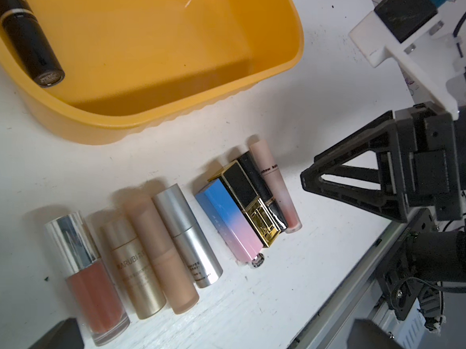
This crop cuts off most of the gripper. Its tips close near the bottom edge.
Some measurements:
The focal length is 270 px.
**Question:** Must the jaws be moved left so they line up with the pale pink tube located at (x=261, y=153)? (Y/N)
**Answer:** N

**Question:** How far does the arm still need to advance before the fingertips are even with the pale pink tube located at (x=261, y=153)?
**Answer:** Depth-wise, along the approach, the pale pink tube located at (x=261, y=153) lies in front of the fingers by 0.184 m.

